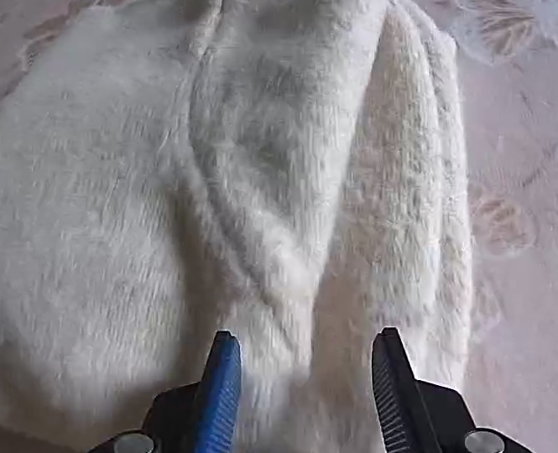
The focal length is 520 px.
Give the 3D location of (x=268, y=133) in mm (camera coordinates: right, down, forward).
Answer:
(-4, -30, 170)

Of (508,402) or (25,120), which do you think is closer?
(508,402)

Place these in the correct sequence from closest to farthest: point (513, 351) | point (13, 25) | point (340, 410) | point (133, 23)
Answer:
point (340, 410), point (513, 351), point (133, 23), point (13, 25)

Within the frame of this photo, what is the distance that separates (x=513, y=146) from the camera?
205mm

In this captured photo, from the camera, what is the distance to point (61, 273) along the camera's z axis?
0.17 metres

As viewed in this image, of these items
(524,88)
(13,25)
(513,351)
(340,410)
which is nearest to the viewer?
(340,410)

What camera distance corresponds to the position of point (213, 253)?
0.511ft

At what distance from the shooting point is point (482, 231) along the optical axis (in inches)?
7.63

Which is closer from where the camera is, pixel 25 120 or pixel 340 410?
pixel 340 410

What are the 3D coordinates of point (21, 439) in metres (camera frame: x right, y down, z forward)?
(-0.132, 0.109, 0.229)

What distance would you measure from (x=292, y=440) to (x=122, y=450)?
0.07 meters

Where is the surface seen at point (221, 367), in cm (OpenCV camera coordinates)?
(-1.3, 3.0, 11.0)

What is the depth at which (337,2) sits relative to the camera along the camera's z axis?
0.627 feet

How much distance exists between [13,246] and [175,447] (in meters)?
0.14

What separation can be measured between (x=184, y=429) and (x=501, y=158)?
173mm

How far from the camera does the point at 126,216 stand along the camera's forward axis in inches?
6.96

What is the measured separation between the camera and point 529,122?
0.21 metres

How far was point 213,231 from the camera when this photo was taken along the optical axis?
6.22 inches

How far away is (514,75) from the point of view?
0.725ft

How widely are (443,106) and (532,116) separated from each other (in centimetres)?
5.1

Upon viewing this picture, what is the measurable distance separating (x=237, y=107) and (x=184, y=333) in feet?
0.26

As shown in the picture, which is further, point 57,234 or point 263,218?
point 57,234

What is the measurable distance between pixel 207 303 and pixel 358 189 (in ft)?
0.20
